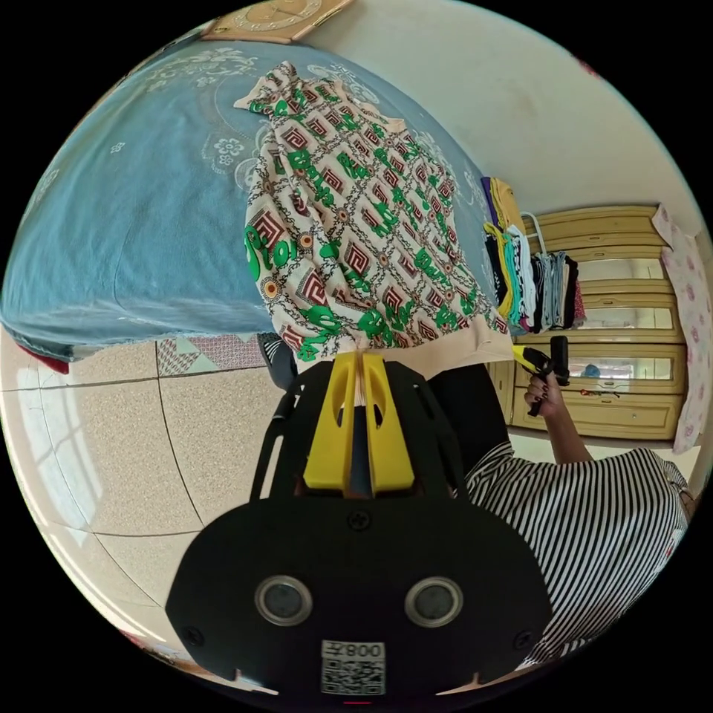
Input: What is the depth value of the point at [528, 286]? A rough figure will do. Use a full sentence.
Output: The distance from the camera to the point at [528, 286] is 636 mm.
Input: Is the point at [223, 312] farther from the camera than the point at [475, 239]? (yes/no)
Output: No
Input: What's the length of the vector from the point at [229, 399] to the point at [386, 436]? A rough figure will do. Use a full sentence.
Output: The actual distance between the point at [229, 399] and the point at [386, 436] is close to 750 mm.
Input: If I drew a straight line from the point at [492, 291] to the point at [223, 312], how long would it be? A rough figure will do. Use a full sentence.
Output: The segment joining the point at [492, 291] and the point at [223, 312] has a length of 838 mm.
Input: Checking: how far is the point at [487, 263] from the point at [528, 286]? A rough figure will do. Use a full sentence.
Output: The distance from the point at [487, 263] to the point at [528, 286] is 195 mm.
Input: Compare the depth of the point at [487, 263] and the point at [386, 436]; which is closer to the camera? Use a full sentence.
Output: Comparing how far the point at [487, 263] and the point at [386, 436] are from the camera, the nearer is the point at [386, 436].
